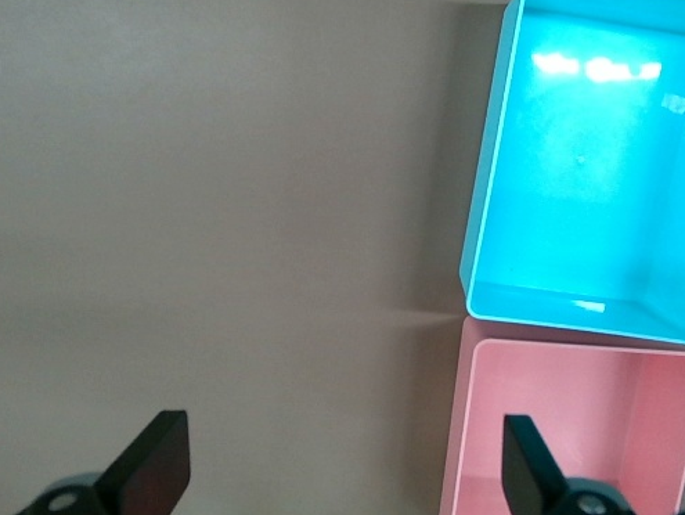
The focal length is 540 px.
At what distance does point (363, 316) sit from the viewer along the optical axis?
58.4cm

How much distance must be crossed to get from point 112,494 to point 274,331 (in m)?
0.474

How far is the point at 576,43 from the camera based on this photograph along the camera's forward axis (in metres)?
0.515

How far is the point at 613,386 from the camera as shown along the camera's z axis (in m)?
0.594

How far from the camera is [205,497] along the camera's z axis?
64.8 centimetres

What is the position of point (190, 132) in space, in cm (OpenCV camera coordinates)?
(-15.2, -12.6, 54.3)

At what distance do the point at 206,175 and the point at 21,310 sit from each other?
0.253 meters

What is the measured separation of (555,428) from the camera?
614 mm

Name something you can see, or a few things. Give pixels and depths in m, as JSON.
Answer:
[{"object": "blue bin", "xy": [486, 159], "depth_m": 0.496}, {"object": "pink bin", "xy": [458, 450], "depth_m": 0.563}]

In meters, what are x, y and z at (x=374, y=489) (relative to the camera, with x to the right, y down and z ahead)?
(0.038, 0.271, 0.637)

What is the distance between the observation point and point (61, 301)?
0.595m

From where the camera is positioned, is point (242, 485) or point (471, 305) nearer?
point (471, 305)

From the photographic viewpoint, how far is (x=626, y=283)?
57.2cm

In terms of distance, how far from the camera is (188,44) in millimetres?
522

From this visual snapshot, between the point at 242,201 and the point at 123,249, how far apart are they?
13.7 cm

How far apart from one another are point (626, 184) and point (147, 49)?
20.07 inches
